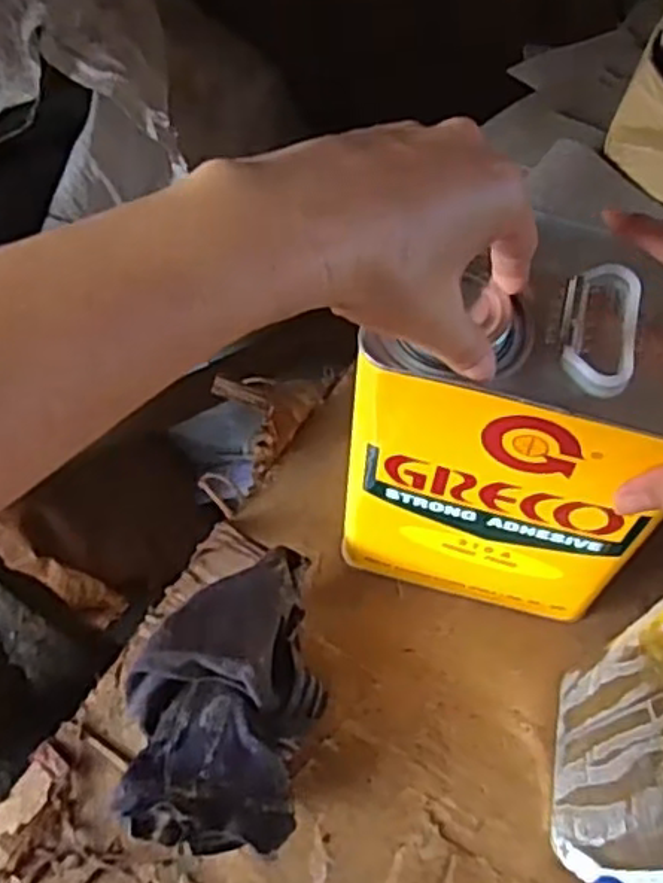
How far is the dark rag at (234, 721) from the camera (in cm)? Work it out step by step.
Edge pixels: (283, 549), (263, 856)
Physical size ~ 16.0 cm
Size in pixels = sqrt((283 - 263)**2 + (856 - 549)**2) = 308 px
Focal length ~ 840 px
Distance from the camera = focal length * physical size / size in pixels = 840 * 16.0 / 308 = 43.6 cm
